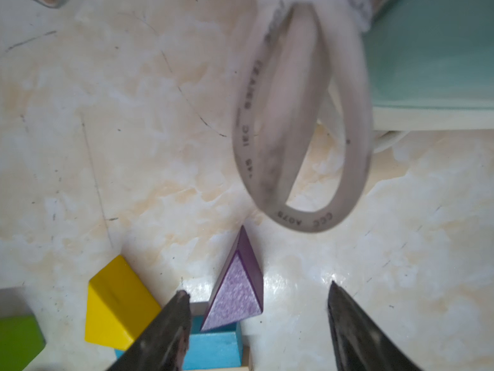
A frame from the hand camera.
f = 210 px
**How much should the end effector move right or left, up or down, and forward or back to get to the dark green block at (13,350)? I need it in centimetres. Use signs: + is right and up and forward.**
[-17.6, -8.2, 2.1]

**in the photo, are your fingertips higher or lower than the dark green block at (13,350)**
higher

